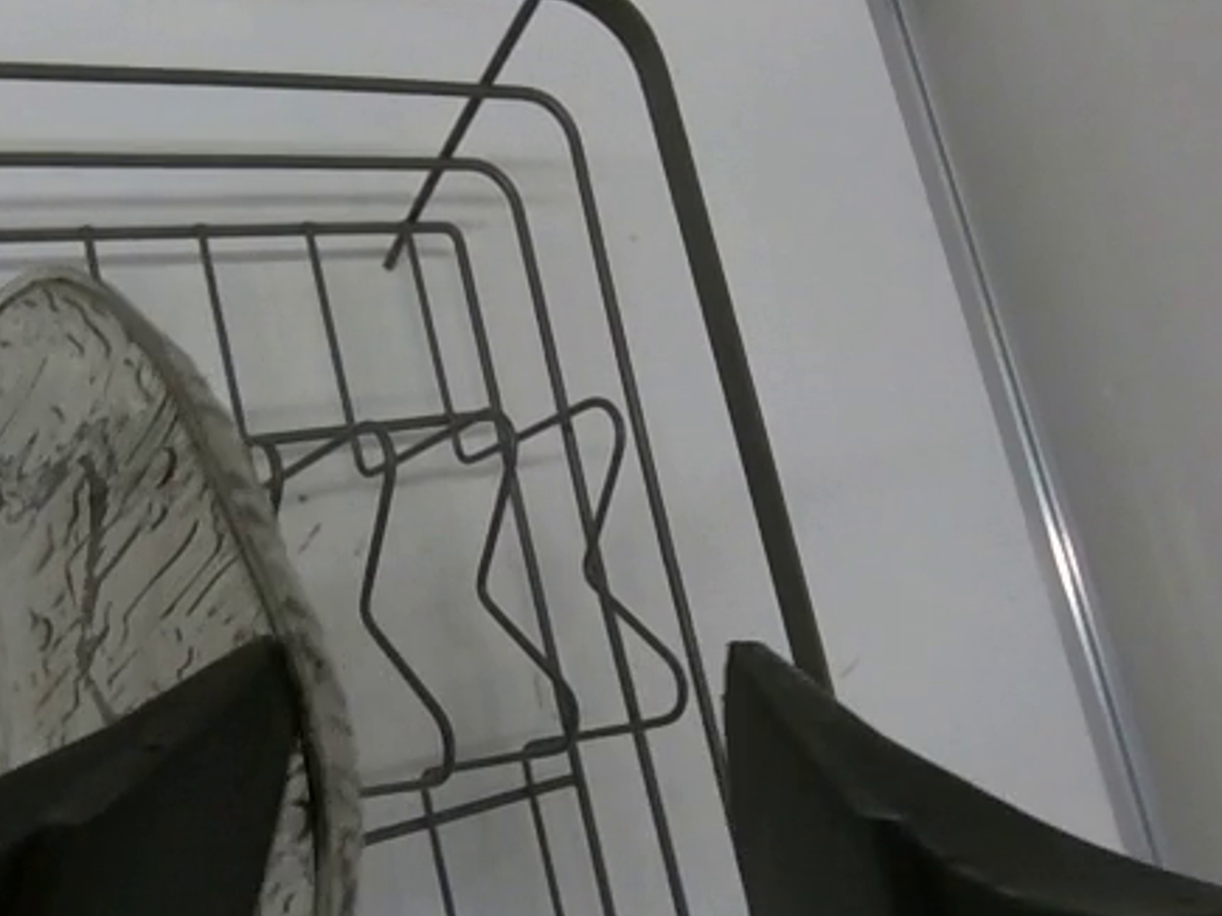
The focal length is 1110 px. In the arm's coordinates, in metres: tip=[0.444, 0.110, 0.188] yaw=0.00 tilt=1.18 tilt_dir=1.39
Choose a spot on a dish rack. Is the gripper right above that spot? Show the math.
Dish rack: at (664, 141)
Going straight down, the gripper lands at: (285, 747)
Offset right in the picture ≈ 0.063 m
Offset up in the picture ≈ 0.138 m
Picture right, in the arm's axes = (cos(yaw), sin(yaw)) = (cos(0.00), sin(0.00)) = (1.000, 0.000)
Picture up, in the arm's axes = (-sin(yaw), cos(yaw)) = (0.000, 1.000)
Move = offset right · picture right + offset up · picture up = 0.063 · (1.000, 0.000) + 0.138 · (0.000, 1.000) = (0.063, 0.138) m
New position = tip + move = (0.444, 0.110) + (0.063, 0.138) = (0.507, 0.248) m
Distance to move = √(0.063² + 0.138²) = 0.152 m
Lined up (within 0.02 m)? 0.152 ≥ 0.02, so no
